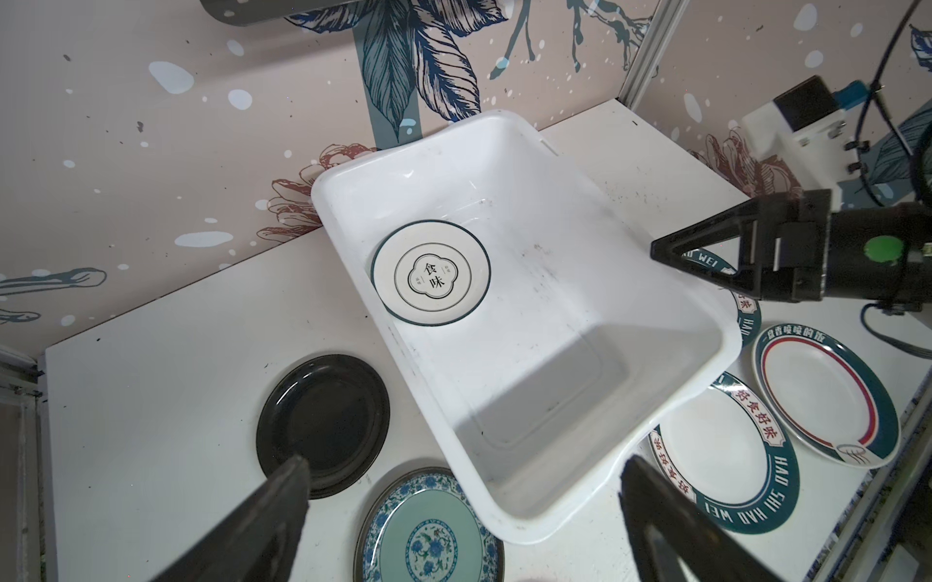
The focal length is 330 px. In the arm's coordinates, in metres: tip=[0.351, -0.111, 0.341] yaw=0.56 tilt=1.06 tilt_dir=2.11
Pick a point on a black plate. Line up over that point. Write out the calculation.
Black plate: at (323, 423)
Going straight down, the gripper lands at: (449, 507)
Gap right in the picture ~ -0.153 m
Gap up in the picture ~ 0.081 m
Picture right, in the arm's axes = (cos(yaw), sin(yaw)) = (cos(0.56), sin(0.56)) = (0.847, 0.531)
Picture up, in the arm's axes = (-sin(yaw), cos(yaw)) = (-0.531, 0.847)
Move = gap right * picture right + gap up * picture up = -0.153 * (0.847, 0.531) + 0.081 * (-0.531, 0.847) = (-0.173, -0.013) m
Target = tip + move = (0.351, -0.111) + (-0.173, -0.013) = (0.178, -0.124) m
Length of the move = sqrt((-0.173)**2 + (-0.013)**2) = 0.173 m
Already lined up (within 0.02 m)? 0.173 >= 0.02, so no
